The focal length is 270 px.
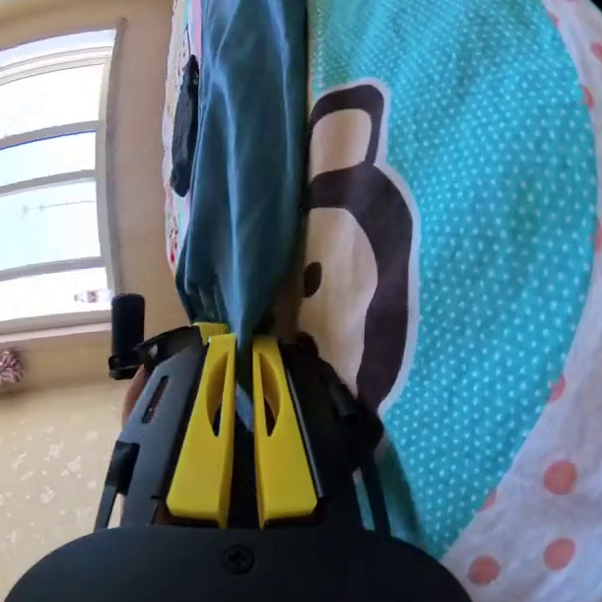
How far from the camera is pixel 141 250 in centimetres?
127.4

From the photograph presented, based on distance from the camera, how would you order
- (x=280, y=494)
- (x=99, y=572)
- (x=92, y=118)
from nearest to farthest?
(x=99, y=572)
(x=280, y=494)
(x=92, y=118)

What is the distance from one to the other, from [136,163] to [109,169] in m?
0.143

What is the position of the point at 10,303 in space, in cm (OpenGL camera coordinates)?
(-175.4, 7.3, -107.2)

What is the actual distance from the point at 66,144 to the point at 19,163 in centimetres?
32.9

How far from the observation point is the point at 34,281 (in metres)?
1.135

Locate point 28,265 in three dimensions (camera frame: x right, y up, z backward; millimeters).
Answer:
(-1569, 295, -1101)

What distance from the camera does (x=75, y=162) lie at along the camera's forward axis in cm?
113.4

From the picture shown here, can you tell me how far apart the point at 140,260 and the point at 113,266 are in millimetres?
153

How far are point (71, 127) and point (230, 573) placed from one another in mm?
1946

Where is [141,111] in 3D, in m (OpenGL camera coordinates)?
(-0.712, 0.981, -1.057)

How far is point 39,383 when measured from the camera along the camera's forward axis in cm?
108.6

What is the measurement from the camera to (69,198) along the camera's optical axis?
1166mm

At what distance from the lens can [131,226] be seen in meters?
1.222

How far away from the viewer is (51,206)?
3.687 ft

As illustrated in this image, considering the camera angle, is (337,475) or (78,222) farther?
(78,222)

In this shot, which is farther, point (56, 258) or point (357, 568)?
point (56, 258)

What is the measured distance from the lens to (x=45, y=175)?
3.491 ft

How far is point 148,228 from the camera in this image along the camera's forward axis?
1.256 metres

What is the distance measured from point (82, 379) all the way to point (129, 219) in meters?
0.990

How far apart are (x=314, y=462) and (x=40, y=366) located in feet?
6.004

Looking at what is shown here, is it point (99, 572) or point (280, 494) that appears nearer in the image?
point (99, 572)

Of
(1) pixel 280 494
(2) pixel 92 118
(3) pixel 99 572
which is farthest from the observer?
(2) pixel 92 118
